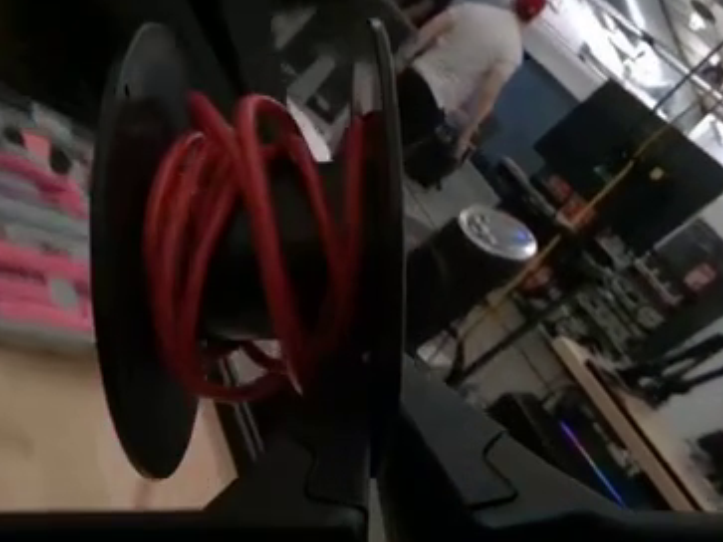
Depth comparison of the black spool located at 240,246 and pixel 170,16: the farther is pixel 170,16.
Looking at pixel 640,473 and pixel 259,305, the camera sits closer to pixel 259,305.
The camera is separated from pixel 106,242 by 94mm.
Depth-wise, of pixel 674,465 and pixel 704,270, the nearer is pixel 674,465.
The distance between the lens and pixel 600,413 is 2240mm.
